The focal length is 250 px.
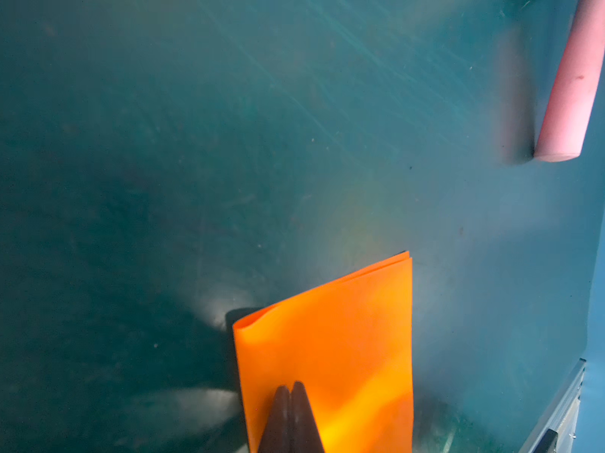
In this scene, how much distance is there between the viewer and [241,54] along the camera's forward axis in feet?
0.25

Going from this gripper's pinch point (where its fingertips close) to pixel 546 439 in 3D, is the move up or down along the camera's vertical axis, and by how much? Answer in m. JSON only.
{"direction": "down", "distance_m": 0.227}

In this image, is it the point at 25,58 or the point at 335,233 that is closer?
the point at 25,58

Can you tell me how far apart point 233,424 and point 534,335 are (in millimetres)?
333

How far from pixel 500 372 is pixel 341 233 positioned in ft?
0.76

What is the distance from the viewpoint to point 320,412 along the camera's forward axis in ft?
0.34

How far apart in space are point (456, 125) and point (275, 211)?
121 mm

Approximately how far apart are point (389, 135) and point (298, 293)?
0.07 m

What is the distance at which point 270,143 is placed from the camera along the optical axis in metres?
0.08

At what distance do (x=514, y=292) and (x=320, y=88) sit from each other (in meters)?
0.24

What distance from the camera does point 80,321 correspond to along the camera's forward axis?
2.26 inches

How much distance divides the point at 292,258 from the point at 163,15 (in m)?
0.07

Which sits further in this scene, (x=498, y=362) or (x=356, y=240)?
(x=498, y=362)

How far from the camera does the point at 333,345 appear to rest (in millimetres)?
105

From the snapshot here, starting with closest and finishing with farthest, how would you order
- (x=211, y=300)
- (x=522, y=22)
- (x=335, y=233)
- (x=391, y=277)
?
(x=211, y=300)
(x=335, y=233)
(x=391, y=277)
(x=522, y=22)

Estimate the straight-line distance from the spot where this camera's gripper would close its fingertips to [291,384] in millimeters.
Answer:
3

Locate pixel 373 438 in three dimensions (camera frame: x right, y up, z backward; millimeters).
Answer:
(37, -103, -127)

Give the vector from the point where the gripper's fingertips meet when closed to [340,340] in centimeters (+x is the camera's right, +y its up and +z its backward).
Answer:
(2.2, 1.1, -1.7)

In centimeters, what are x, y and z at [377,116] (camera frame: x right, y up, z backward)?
(3.1, 4.2, -11.0)

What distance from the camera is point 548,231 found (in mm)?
263

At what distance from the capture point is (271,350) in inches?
3.41

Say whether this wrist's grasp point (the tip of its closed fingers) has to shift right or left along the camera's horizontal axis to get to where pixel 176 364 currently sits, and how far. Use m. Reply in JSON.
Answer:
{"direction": "left", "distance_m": 0.031}

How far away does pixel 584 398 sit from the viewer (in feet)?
1.55

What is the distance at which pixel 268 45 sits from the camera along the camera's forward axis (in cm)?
8.1

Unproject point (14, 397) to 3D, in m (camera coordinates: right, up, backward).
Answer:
(-0.065, -0.036, -0.051)

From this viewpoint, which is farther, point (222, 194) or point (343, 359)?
point (343, 359)

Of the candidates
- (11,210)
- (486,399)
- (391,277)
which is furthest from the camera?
(486,399)
